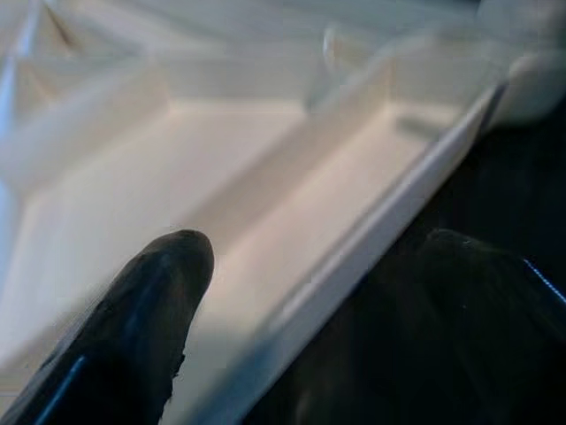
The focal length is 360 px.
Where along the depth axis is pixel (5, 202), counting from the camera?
0.188 m
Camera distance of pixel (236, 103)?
0.219 m
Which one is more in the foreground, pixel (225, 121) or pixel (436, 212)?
Pixel (436, 212)
